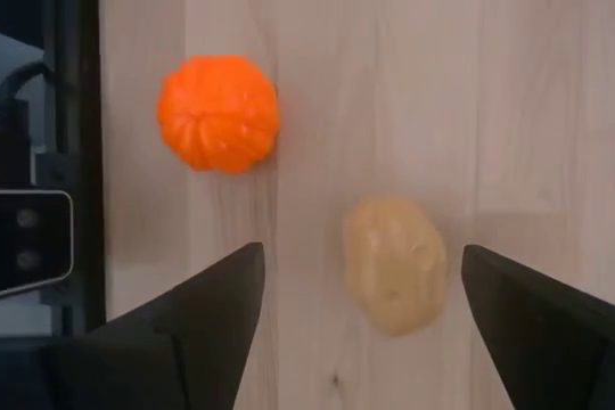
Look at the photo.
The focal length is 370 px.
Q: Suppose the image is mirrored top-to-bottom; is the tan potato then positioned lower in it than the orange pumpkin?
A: no
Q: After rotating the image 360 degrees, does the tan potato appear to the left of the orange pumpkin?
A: no
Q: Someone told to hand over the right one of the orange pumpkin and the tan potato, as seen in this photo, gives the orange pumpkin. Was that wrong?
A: yes
